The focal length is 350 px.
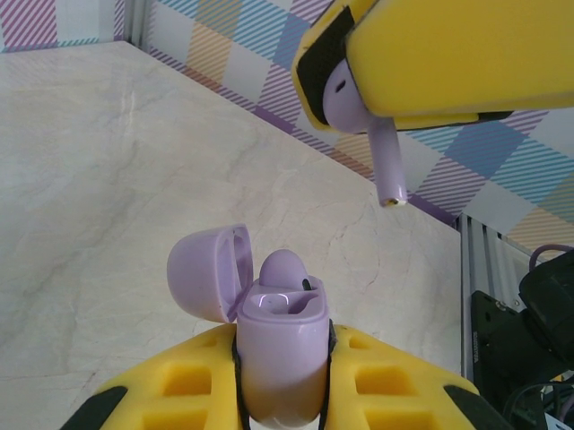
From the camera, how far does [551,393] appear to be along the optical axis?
38.3 cm

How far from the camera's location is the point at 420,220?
56.4cm

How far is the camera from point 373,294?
398mm

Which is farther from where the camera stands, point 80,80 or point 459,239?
point 459,239

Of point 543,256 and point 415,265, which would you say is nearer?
point 415,265

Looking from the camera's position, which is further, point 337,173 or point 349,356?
point 337,173

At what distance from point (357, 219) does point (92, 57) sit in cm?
50.2

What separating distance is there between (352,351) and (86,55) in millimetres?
666

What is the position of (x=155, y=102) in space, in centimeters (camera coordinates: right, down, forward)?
(-19.4, -17.5, 54.0)

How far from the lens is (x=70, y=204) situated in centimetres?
33.8

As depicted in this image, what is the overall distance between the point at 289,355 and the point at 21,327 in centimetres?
26.1

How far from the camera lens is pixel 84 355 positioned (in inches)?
9.70

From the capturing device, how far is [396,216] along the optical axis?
547mm

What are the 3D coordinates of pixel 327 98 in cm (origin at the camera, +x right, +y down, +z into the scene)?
(1.0, -2.5, 7.6)

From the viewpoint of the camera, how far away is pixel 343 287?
0.390 metres

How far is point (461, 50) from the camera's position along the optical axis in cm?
5.6

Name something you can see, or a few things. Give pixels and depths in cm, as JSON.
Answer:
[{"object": "purple charging case", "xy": [279, 345], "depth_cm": 6.7}]

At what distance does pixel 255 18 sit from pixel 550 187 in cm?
58.0
